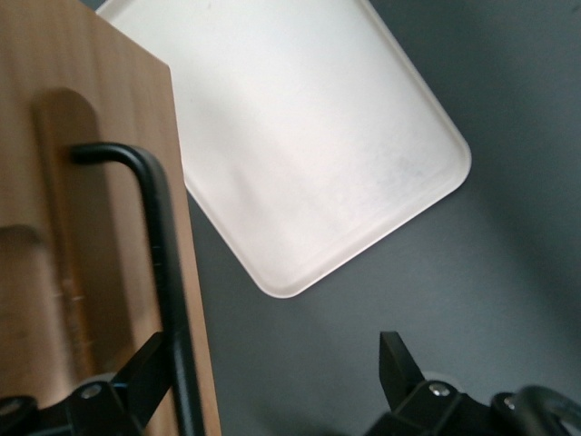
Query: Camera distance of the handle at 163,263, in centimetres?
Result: 13.1cm.
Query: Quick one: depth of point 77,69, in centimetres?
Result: 14.9cm.
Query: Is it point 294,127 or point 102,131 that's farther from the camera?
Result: Point 294,127.
